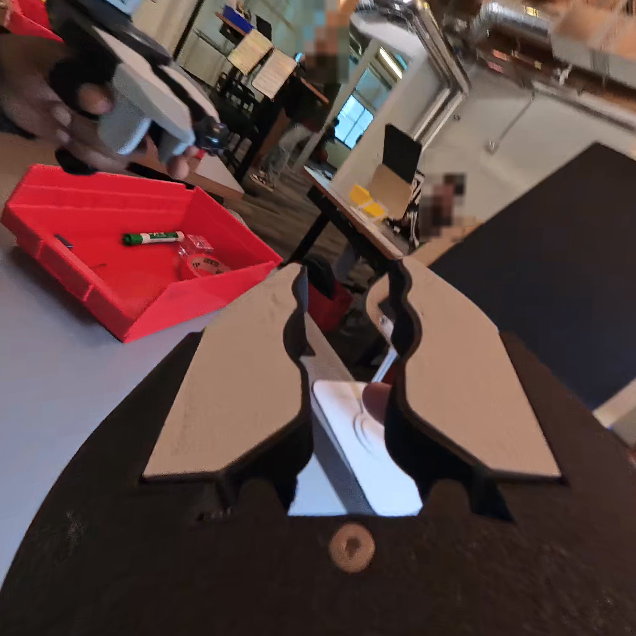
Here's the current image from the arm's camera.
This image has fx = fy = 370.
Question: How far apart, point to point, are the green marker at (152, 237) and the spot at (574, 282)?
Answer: roughly 0.640 meters

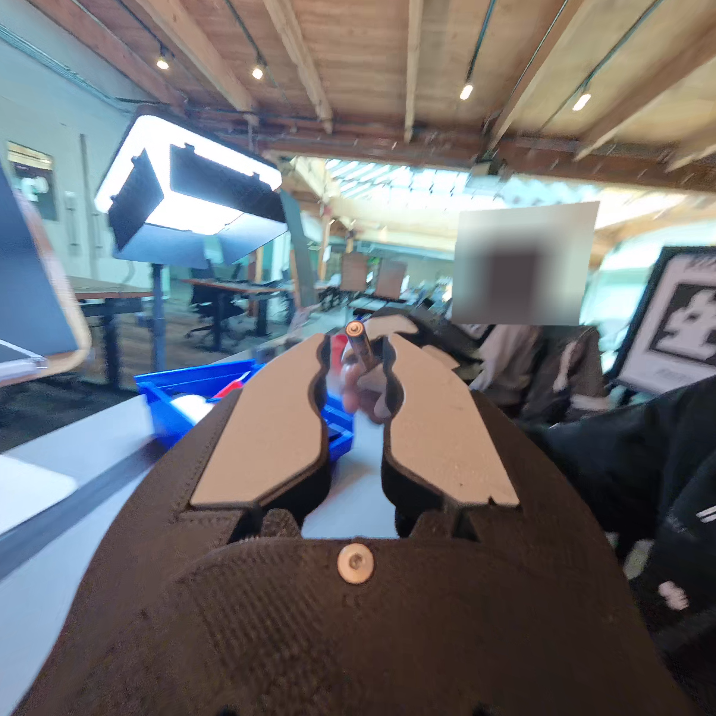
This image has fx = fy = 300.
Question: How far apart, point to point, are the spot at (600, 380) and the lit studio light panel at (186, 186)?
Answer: roughly 1.178 meters

